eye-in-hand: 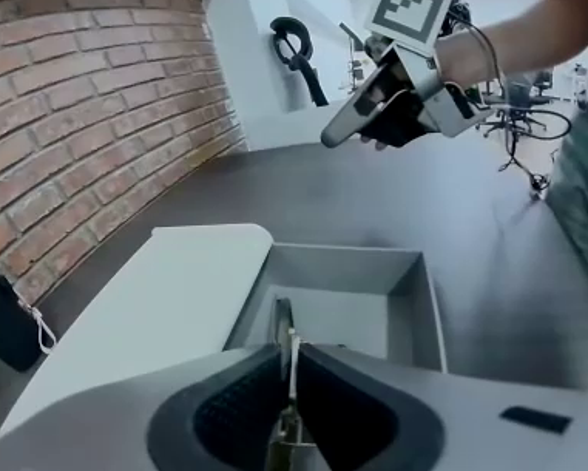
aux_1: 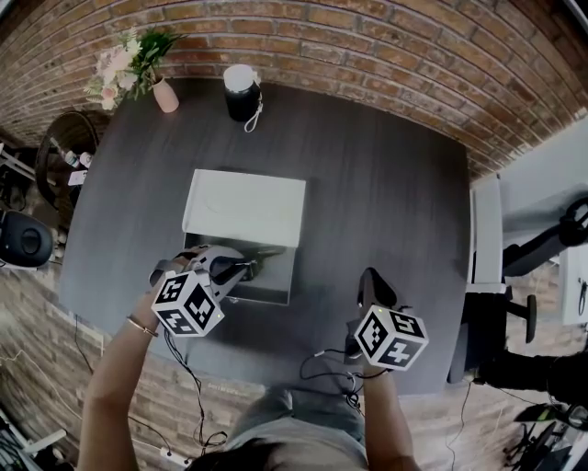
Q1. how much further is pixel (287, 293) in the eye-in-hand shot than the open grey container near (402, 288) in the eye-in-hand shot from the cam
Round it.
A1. 3 centimeters

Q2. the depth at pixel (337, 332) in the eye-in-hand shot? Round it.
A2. 18 centimeters

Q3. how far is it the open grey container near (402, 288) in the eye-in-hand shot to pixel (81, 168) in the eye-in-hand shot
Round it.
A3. 61 centimeters

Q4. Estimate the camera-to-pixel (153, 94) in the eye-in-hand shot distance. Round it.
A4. 52 centimeters

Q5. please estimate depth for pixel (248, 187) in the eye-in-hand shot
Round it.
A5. 48 centimeters

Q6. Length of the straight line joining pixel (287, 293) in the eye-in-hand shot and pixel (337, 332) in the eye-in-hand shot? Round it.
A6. 6 centimeters

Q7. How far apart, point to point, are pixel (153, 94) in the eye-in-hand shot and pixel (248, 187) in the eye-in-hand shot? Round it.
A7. 42 centimeters

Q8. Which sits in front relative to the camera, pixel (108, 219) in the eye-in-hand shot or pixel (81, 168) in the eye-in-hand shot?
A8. Pixel (81, 168) in the eye-in-hand shot

